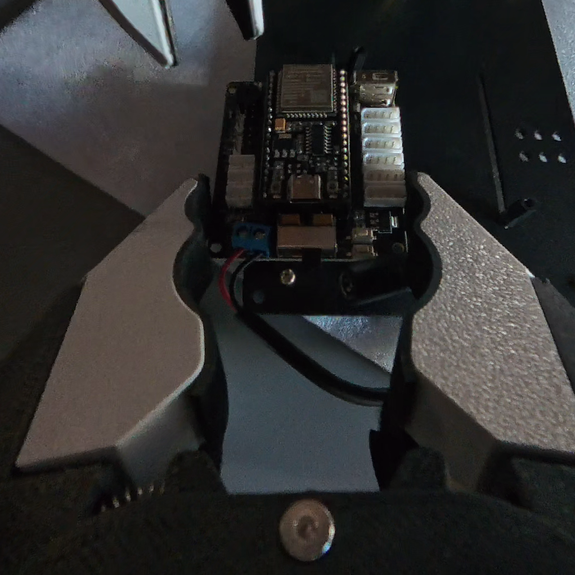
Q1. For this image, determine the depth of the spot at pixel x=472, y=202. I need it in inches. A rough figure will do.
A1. 6

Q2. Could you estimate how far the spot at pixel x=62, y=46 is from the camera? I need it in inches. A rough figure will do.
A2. 7

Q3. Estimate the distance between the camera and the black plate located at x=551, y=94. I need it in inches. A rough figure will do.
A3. 7

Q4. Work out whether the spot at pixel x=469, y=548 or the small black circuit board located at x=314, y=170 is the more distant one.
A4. small black circuit board located at x=314, y=170

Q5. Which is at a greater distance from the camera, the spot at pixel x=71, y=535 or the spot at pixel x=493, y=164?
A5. spot at pixel x=493, y=164

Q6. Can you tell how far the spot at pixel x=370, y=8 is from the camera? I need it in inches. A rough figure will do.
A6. 7

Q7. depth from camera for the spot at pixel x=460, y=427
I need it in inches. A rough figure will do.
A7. 3

